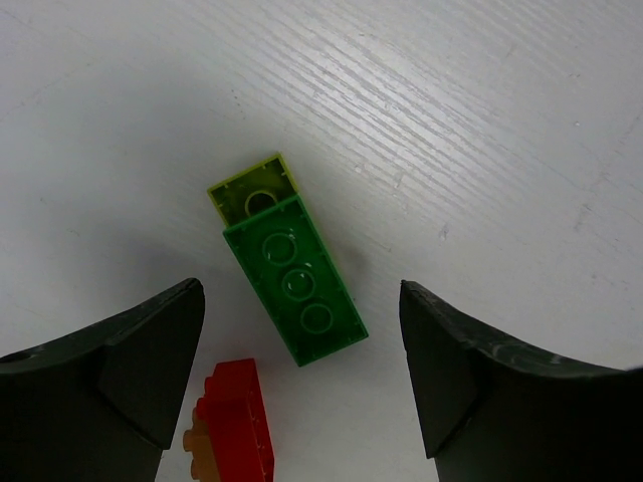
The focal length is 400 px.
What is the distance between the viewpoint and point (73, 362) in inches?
2.81

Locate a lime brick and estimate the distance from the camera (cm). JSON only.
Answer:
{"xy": [252, 192], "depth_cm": 15.2}

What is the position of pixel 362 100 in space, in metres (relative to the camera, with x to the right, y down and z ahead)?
(0.020, -0.061, 0.166)

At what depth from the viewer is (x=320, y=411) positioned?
206 millimetres

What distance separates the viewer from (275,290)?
0.503ft

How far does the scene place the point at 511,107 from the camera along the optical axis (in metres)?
0.168

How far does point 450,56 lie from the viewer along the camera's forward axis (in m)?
0.162

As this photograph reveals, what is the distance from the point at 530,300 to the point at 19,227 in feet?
0.796

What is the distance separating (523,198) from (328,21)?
0.115 metres

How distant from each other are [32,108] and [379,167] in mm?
149

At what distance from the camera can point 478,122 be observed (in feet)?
0.556

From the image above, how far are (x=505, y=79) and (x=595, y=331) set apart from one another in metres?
0.134

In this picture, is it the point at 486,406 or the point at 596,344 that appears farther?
the point at 596,344

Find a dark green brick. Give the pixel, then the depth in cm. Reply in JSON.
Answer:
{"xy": [294, 283], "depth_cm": 15.3}

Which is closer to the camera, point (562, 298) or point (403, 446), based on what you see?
point (562, 298)

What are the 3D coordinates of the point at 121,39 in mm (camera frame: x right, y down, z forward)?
(-78, -83, 157)

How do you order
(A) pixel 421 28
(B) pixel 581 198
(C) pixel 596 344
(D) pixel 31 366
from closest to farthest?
1. (D) pixel 31 366
2. (A) pixel 421 28
3. (B) pixel 581 198
4. (C) pixel 596 344

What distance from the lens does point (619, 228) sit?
18.4 centimetres

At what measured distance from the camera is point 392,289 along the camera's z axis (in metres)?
0.189
